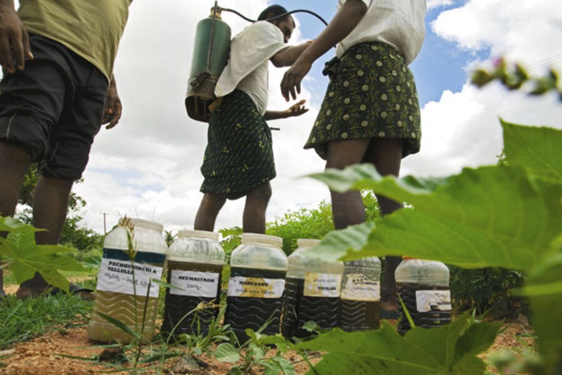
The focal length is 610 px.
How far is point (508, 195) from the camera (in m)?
0.736
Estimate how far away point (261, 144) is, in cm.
226.6
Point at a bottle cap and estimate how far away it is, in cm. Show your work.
Pixel: (198, 234)
Edges: (177, 233), (218, 235)
Size in the image = √((218 − 177)² + (235 − 233)²) = 41 px
Actual size ≈ 10.5 cm
Distance = focal length × actual size ÷ size in the image = 610 × 10.5 ÷ 41 = 156.2 cm
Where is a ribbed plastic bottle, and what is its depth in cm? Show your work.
Pixel: (128, 281)
Edges: (114, 340), (143, 220)
Size in the image = √((143 − 114)² + (340 − 220)²) = 123 px
Actual size ≈ 29.4 cm
Distance = focal length × actual size ÷ size in the image = 610 × 29.4 ÷ 123 = 145.8 cm
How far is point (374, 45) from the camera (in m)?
1.901
